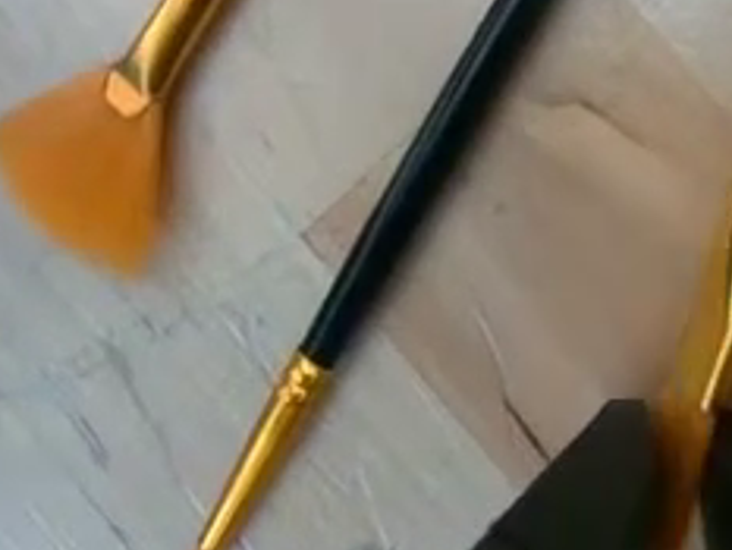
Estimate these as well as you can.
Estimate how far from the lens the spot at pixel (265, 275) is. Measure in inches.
5 in
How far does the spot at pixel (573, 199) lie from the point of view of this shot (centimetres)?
10 cm
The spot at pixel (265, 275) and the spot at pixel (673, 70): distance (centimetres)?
5 cm
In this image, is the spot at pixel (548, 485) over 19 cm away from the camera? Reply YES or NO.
NO
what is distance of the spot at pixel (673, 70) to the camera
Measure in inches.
4 in
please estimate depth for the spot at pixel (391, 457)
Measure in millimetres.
114 mm
